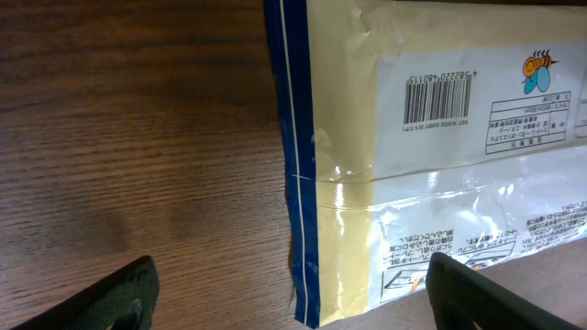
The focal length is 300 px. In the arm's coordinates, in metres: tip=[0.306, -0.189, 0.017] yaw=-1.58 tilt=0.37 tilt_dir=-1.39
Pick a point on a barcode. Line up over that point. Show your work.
Barcode: pixel (437, 99)
Spot straight below the gripper: (265, 222)
Offset right in the picture: about 0.056 m
Offset up in the picture: about 0.051 m
Picture right, in the arm's axes = (cos(yaw), sin(yaw)) = (cos(-1.58), sin(-1.58)) = (-0.009, -1.000)
Picture up, in the arm's axes = (-sin(yaw), cos(yaw)) = (1.000, -0.009)
Move = offset right * picture right + offset up * picture up = 0.056 * (-0.009, -1.000) + 0.051 * (1.000, -0.009) = (0.050, -0.056) m
New position = tip + move = (0.306, -0.189) + (0.050, -0.056) = (0.356, -0.245) m
Length of the move = sqrt(0.050^2 + (-0.056)^2) = 0.075 m
Lined up already (within 0.02 m)? 0.075 >= 0.02, so no
